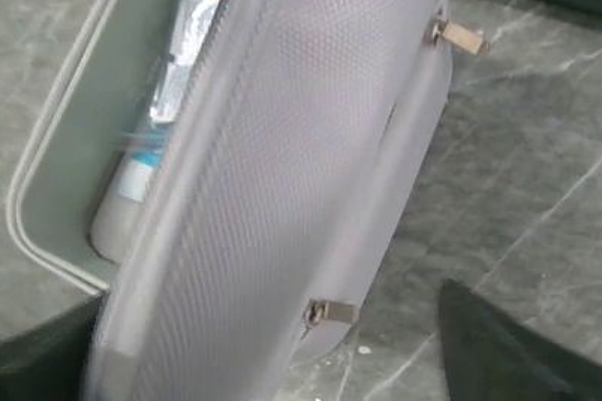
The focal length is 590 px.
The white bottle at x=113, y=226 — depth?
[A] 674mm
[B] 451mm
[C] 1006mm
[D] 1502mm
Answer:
[B]
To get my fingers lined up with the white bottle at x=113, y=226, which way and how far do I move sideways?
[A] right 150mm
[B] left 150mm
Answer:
[B]
